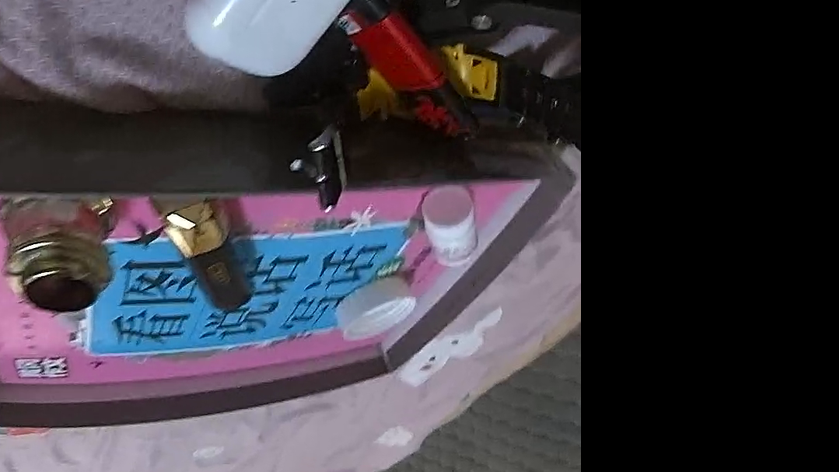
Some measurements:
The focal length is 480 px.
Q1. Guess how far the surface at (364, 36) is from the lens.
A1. Approximately 149 millimetres.

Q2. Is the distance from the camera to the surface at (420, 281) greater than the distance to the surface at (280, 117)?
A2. Yes

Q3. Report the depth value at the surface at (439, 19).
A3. That's 147 millimetres.

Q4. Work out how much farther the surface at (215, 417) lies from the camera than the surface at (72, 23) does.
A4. 313 millimetres farther.

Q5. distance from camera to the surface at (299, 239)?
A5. The surface at (299, 239) sits about 225 millimetres away.

